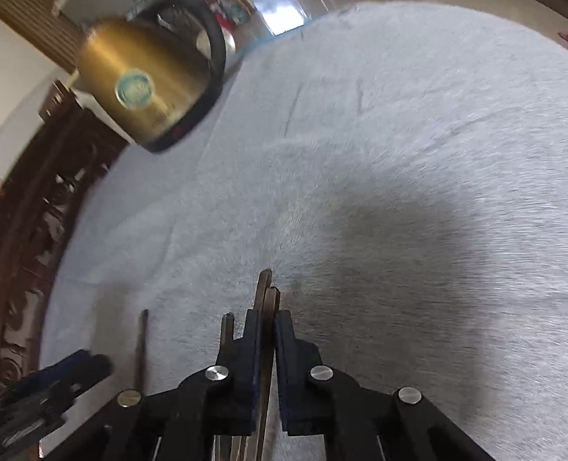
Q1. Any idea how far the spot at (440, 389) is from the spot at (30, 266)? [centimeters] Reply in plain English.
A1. Roughly 66.4 centimeters in a straight line.

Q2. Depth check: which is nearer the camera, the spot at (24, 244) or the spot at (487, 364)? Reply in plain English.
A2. Pretty sure it's the spot at (487, 364).

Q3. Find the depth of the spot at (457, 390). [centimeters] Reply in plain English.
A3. Close to 9.1 centimeters.

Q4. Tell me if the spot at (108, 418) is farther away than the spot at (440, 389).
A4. No.

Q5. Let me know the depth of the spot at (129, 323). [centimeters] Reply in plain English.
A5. 22.0 centimeters.

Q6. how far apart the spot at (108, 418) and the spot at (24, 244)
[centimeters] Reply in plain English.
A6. I'd say 60.4 centimeters.

